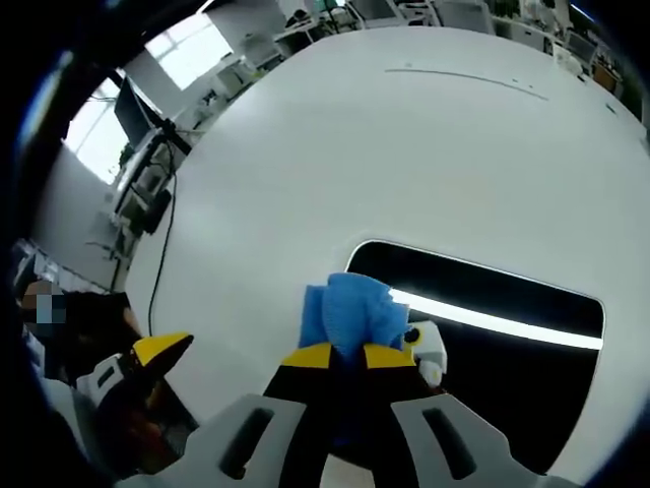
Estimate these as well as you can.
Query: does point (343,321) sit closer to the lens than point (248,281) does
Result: Yes.
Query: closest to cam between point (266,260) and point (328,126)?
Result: point (266,260)
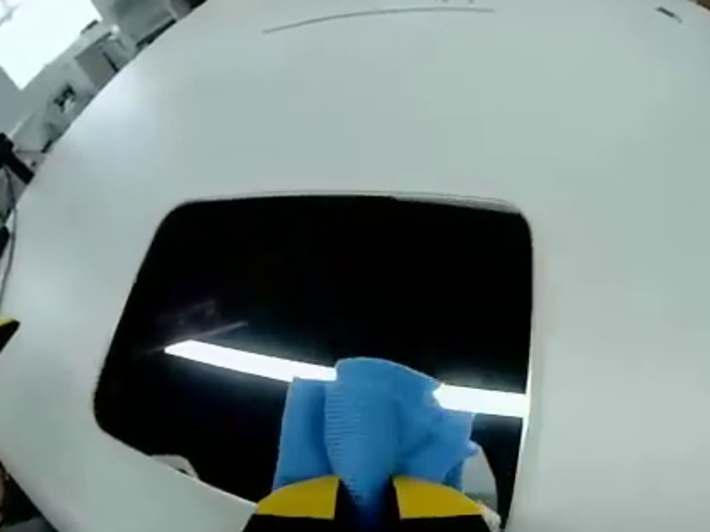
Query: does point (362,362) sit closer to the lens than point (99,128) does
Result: Yes.
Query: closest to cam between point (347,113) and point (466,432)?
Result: point (466,432)
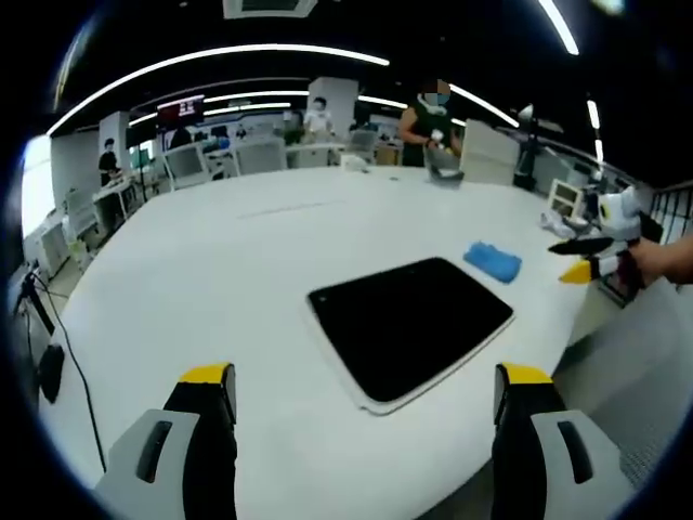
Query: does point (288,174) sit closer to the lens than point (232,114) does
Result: Yes.
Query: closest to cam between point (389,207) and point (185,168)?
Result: point (389,207)
